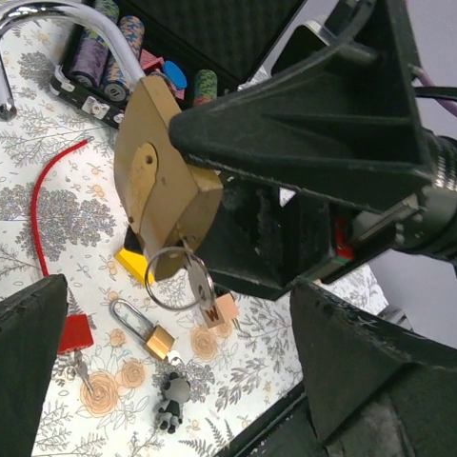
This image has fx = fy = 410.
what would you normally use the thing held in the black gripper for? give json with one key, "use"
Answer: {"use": "locking things shut"}
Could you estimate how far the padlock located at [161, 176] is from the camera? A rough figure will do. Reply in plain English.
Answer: Roughly 6 inches.
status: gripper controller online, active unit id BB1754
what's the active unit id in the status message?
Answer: BB1754
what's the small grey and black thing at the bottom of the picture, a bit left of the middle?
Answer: a small figurine
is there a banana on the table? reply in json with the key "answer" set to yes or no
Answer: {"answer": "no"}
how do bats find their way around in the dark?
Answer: many bats use echolocation, making sounds and listening for the echoes.
